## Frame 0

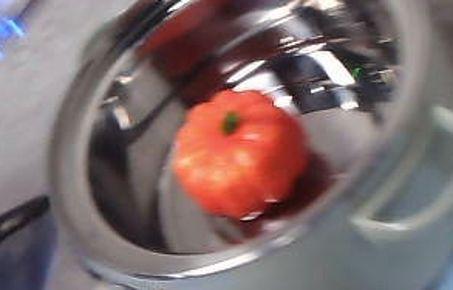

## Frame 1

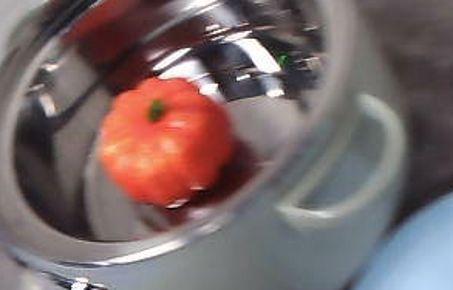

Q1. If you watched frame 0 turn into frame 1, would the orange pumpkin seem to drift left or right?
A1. left

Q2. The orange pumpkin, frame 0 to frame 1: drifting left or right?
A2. left

